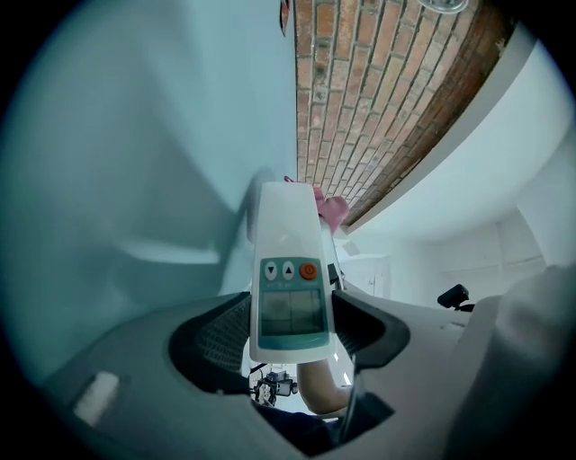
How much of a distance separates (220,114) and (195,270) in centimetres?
12.0

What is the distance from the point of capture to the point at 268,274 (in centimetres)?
8.9

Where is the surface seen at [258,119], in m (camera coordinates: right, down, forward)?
(-0.043, -0.142, 0.149)

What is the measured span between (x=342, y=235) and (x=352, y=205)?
0.601m

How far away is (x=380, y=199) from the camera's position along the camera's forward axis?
0.975 meters

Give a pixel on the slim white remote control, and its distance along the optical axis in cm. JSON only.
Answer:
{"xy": [289, 269], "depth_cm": 9.1}

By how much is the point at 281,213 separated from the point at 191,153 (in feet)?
0.250

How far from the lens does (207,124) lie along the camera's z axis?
0.071 meters

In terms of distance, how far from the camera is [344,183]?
0.878 meters

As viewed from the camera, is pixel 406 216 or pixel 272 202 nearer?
pixel 272 202

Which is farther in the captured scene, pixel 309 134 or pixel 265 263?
pixel 309 134

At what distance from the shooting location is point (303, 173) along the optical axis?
2.746 feet

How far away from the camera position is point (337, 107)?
0.412 m

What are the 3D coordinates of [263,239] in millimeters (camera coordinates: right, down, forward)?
(-21, 10, 100)

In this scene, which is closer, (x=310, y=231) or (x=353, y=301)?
(x=353, y=301)

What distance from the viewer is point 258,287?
0.275 feet

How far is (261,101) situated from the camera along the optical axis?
0.144 m

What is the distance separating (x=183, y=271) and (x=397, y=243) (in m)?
2.144
